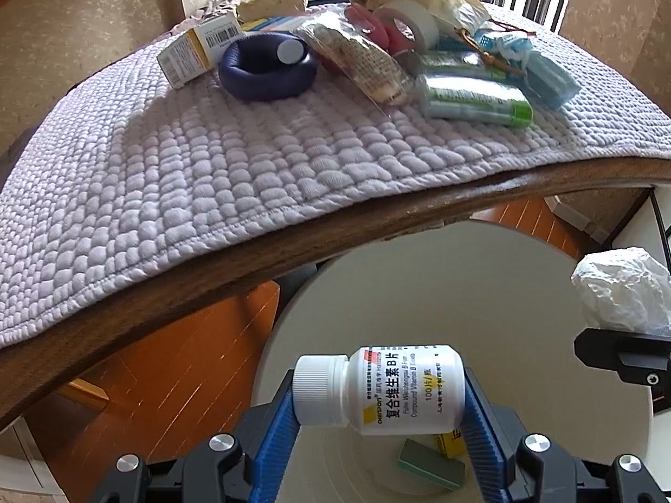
Input: What is the Euclidean distance between the open white bin near (542, 283) and the small carton near (199, 49)? Report lengths in cm.
Output: 29.4 centimeters.
Input: Pick the farther one: the white pill bottle near (385, 390) or the lilac quilted mat near (162, 180).
Output: The lilac quilted mat.
Input: I'm trying to tell which is farther from the camera, the yellow box near (450, 442) or the wooden table near (324, 249).
Output: The yellow box.
Input: Need to know the nearer one: the small carton near (199, 49) or the green block near (432, 463).
Output: The small carton.
Input: how big is the white pill bottle near (385, 390) lengthwise
Report lengths in cm.
Output: 5.2 centimeters.
